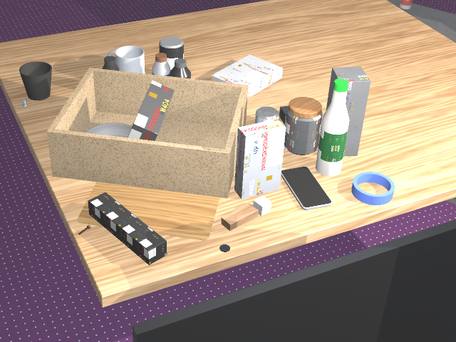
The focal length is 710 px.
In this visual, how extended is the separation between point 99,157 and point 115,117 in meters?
0.280

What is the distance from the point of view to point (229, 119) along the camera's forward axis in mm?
1784

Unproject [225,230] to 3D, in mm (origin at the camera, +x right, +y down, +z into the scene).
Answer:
(-5, 124, 1478)

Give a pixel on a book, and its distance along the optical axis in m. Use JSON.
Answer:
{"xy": [250, 74], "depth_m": 1.963}

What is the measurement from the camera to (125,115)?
181.9 cm

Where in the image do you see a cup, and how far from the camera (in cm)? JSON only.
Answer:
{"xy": [36, 80], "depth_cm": 182.1}

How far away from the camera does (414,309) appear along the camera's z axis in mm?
1391

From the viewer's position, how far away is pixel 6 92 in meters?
1.904

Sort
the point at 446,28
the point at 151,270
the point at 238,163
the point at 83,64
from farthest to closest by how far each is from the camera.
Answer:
the point at 446,28
the point at 83,64
the point at 238,163
the point at 151,270

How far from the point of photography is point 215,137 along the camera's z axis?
175.3cm

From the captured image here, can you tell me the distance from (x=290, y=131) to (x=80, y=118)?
504mm

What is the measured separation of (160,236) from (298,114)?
468 mm

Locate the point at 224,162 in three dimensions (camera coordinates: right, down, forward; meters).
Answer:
(-0.008, -0.019, 1.509)

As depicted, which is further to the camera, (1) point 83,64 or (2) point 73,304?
(2) point 73,304

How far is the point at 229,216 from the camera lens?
1.486 m

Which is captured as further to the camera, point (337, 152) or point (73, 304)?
point (73, 304)

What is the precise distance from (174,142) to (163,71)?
0.227 meters

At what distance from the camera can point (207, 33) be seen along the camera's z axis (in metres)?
2.236

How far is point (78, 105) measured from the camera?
1.679 m
